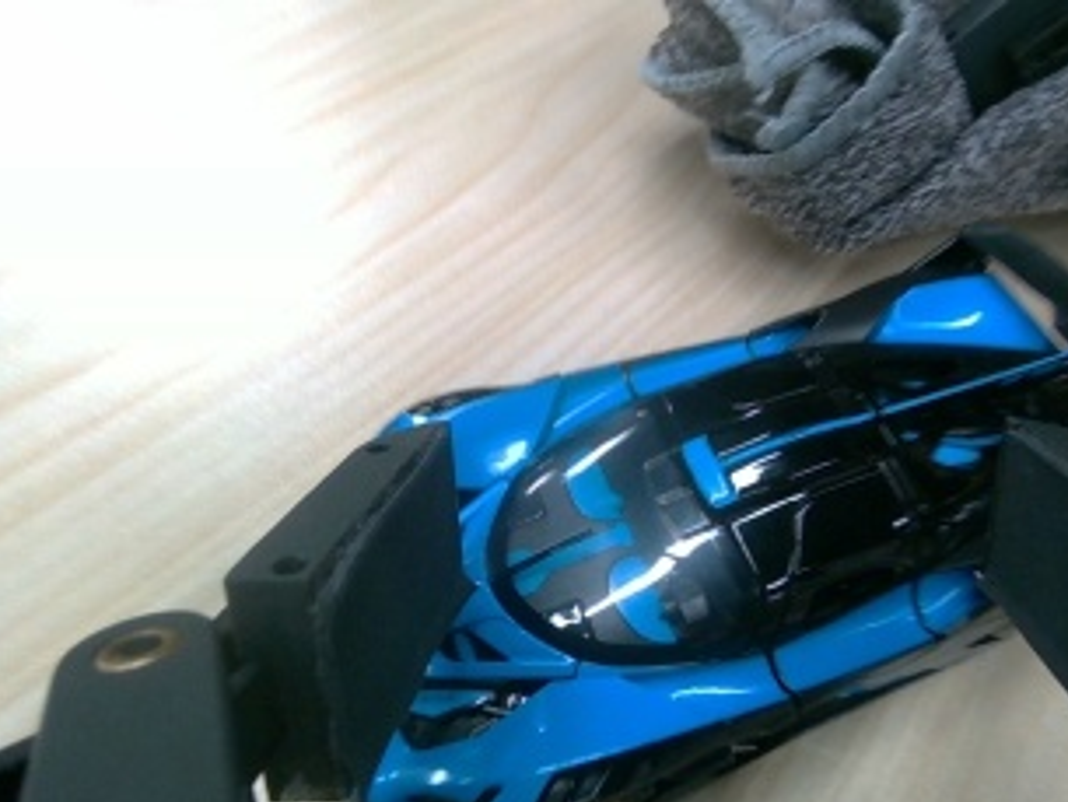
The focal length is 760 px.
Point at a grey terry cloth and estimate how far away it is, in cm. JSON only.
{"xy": [856, 148], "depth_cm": 14.9}
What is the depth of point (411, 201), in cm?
18.2
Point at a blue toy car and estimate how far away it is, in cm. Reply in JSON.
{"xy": [726, 492], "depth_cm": 10.9}
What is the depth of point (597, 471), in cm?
11.2
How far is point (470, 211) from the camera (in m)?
0.18
